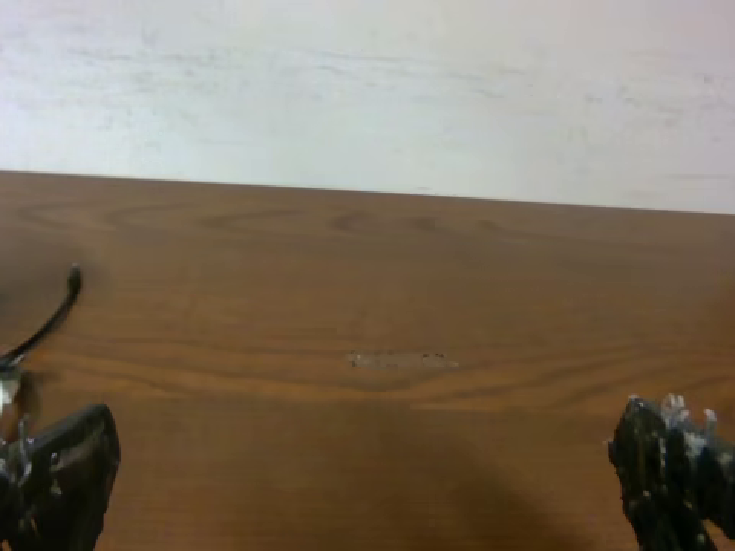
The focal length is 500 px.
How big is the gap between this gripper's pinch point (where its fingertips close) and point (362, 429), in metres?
0.23

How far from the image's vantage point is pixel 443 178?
0.58 metres

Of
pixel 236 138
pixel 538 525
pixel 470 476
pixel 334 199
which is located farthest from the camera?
pixel 334 199

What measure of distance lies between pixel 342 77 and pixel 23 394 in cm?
40.5

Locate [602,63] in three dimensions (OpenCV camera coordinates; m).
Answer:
(0.245, -0.221, 0.519)

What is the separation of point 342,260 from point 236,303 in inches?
4.65

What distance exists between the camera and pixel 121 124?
550 millimetres

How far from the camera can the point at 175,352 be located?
0.36 m

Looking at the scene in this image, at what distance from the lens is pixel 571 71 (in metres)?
0.52

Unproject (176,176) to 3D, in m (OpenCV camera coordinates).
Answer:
(-0.227, -0.118, 0.585)

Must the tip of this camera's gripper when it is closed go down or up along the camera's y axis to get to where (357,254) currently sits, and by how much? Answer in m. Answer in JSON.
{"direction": "up", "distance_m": 0.055}

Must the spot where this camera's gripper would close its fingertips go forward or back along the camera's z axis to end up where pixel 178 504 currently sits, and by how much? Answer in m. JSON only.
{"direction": "forward", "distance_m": 0.164}

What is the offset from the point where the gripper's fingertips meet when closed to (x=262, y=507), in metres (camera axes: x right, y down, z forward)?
(-0.053, 0.088, 0.166)

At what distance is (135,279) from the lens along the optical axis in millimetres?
432

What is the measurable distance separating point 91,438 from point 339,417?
24.5cm

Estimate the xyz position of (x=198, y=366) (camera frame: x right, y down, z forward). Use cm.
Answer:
(-11.9, 6.4, 34.7)

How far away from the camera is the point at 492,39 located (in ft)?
1.66

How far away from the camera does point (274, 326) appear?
39.1 centimetres

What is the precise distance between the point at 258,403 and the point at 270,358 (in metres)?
0.04

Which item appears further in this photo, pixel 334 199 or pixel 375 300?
pixel 334 199

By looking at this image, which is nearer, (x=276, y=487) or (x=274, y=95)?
(x=276, y=487)

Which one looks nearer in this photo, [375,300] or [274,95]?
[375,300]

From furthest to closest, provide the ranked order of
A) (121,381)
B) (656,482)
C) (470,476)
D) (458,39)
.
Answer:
(458,39), (121,381), (470,476), (656,482)

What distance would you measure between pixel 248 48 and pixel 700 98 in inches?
19.28

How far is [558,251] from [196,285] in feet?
1.21

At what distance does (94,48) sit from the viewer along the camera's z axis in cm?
50.9

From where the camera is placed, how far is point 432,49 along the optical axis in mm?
509
